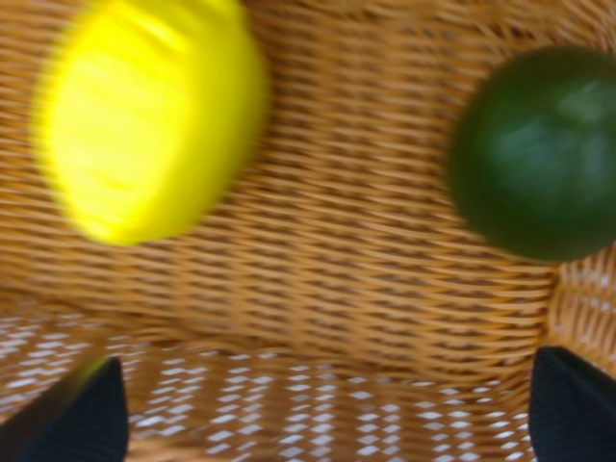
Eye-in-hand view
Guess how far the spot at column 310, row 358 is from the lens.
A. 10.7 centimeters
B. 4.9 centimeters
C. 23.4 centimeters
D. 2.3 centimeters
C. 23.4 centimeters
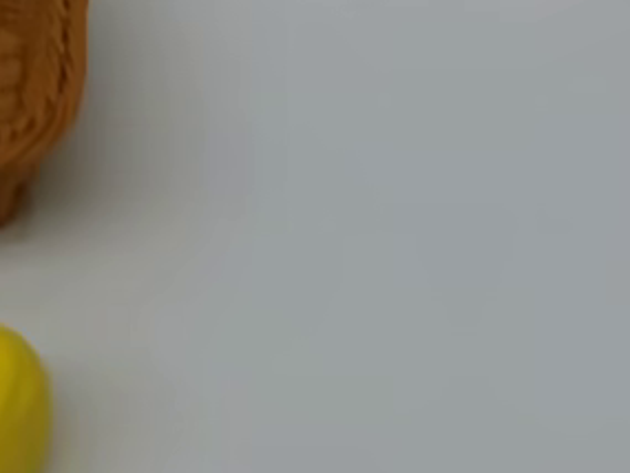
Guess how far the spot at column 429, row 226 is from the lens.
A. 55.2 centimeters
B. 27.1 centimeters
A. 55.2 centimeters
